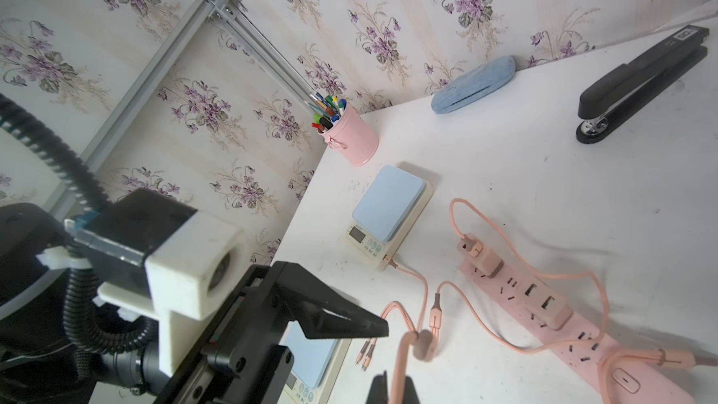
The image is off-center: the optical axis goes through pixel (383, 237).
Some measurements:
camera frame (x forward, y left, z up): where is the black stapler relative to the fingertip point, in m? (0.223, -0.291, 0.221)
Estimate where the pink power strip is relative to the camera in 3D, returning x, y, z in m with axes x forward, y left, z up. (0.220, -0.209, -0.123)
